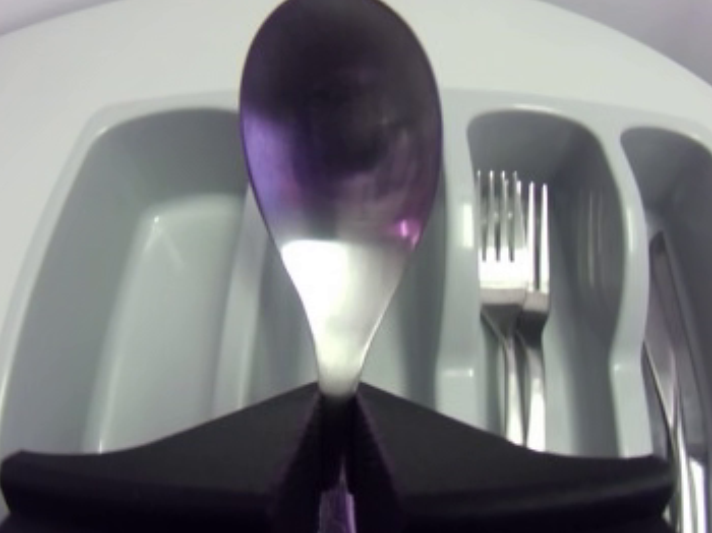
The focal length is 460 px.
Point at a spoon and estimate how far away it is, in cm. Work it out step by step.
Location: (342, 127)
Endpoints: (260, 207), (438, 177)
Size in pixels = sqrt((438 - 260)**2 + (207 - 177)**2) = 181 px
Actual size ~ 3.3 cm
Distance = focal length * actual size / size in pixels = 460 * 3.3 / 181 = 8.4 cm
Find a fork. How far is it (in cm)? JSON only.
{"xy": [505, 251], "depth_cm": 18.0}
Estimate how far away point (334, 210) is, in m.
0.083
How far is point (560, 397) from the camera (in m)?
0.157
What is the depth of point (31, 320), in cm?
13.2
